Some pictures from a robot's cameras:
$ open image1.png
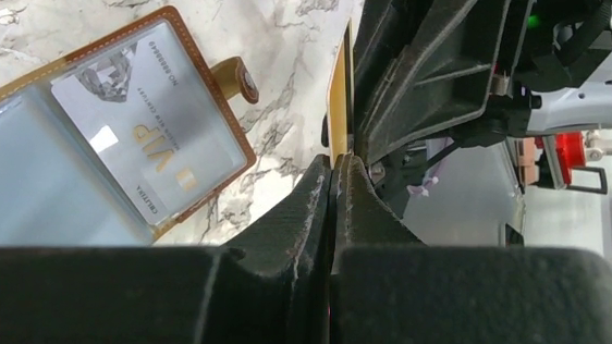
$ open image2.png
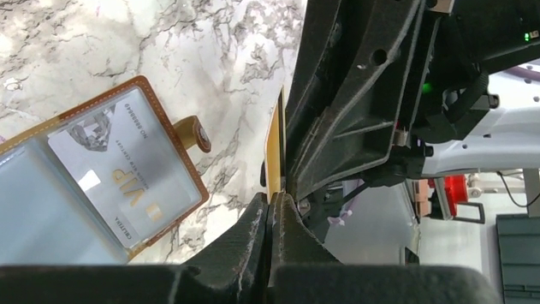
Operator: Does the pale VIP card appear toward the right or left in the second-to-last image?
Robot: left
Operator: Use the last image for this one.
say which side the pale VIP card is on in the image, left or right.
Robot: left
